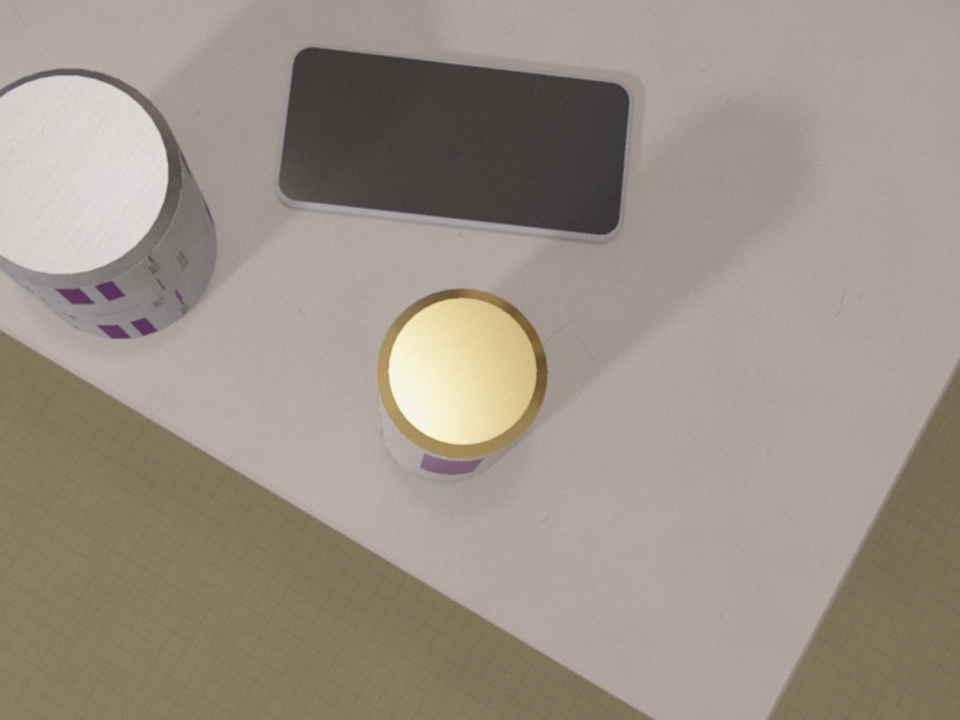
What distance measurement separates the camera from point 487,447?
446 millimetres

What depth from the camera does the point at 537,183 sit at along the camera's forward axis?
0.59 metres

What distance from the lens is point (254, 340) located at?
578 mm

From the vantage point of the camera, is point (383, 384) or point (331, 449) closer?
point (383, 384)

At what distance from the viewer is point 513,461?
578 mm

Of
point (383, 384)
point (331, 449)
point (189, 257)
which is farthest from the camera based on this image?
point (331, 449)

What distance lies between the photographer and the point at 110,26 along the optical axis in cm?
59.3

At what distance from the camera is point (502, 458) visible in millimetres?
578

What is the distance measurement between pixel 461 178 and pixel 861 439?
192 mm

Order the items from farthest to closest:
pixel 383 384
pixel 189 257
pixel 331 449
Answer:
pixel 331 449 > pixel 189 257 > pixel 383 384

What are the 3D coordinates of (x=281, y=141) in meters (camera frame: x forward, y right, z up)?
(0.583, -0.079, 0.087)

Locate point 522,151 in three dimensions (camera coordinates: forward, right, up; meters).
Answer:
(0.588, 0.017, 0.084)

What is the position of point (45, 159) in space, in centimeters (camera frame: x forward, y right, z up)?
(47.2, -14.0, 6.5)

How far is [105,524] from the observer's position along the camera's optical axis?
3.914 ft

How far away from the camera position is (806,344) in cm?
59.3

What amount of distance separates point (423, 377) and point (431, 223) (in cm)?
15.2

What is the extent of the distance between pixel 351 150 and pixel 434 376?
16.8 cm

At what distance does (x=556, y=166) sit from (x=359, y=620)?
0.69 meters

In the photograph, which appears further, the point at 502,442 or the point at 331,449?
the point at 331,449

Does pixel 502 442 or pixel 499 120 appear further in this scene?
pixel 499 120

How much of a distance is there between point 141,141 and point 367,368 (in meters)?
0.14

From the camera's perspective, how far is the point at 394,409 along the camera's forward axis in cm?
44.5

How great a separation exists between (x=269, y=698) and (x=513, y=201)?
0.71m
